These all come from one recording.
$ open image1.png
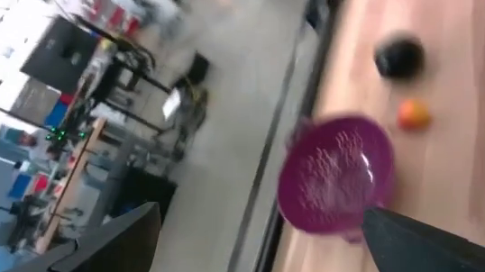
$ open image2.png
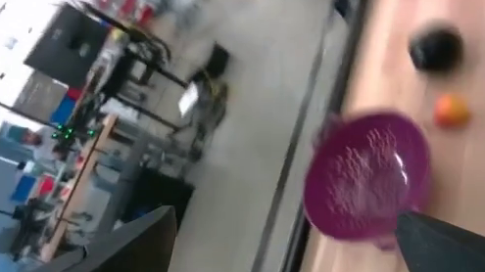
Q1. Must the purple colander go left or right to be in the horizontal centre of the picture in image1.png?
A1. left

